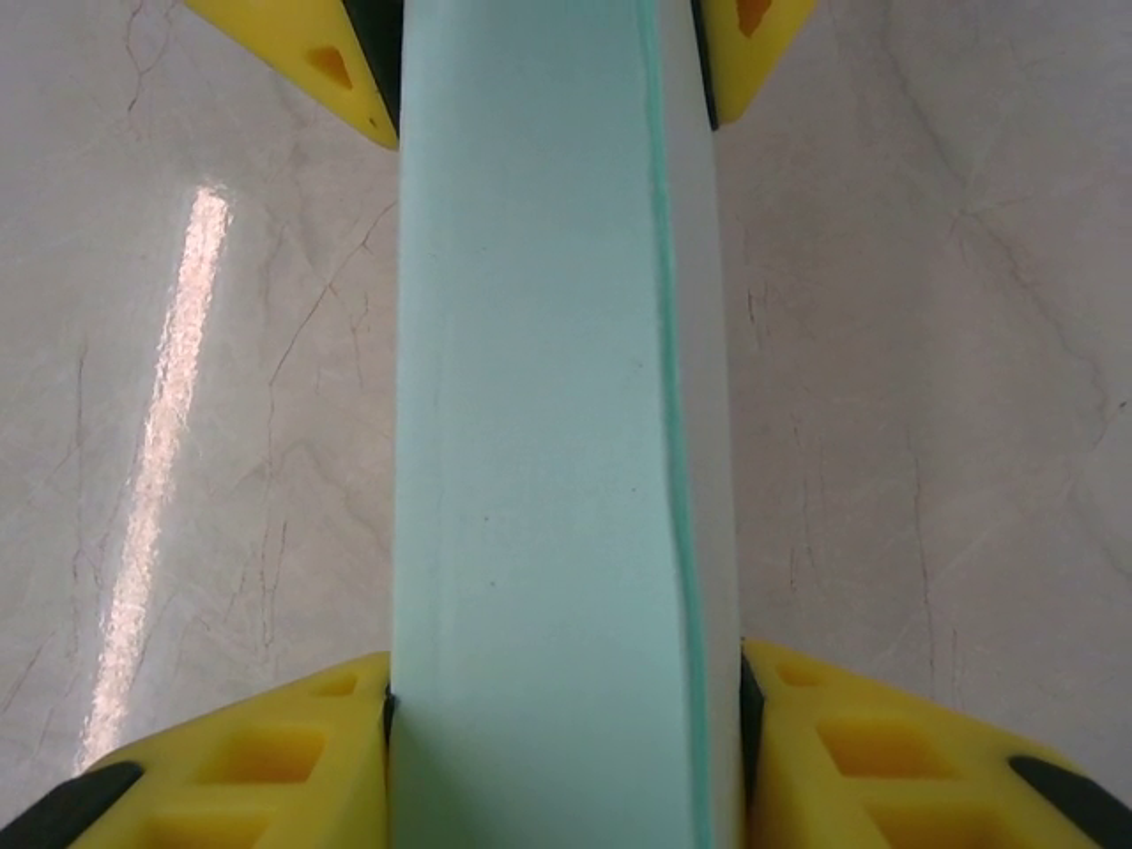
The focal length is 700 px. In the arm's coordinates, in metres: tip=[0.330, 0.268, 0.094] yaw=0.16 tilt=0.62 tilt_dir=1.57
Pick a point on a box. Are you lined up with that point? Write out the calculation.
Box: at (531, 443)
Spot straight below the gripper: (569, 688)
Gap right in the image: about -0.005 m
Gap up in the image: about 0.031 m
Image right, in the arm's axes = (cos(yaw), sin(yaw)) = (cos(0.16), sin(0.16)) = (0.987, 0.159)
Image up, in the arm's axes = (-sin(yaw), cos(yaw)) = (-0.159, 0.987)
Move = gap right * image right + gap up * image up = -0.005 * (0.987, 0.159) + 0.031 * (-0.159, 0.987) = (-0.010, 0.030) m
New position = tip + move = (0.330, 0.268) + (-0.010, 0.030) = (0.320, 0.298) m
Length of the move = sqrt((-0.010)^2 + 0.030^2) = 0.032 m
Lined up (within 0.02 m)? 0.032 >= 0.02, so no
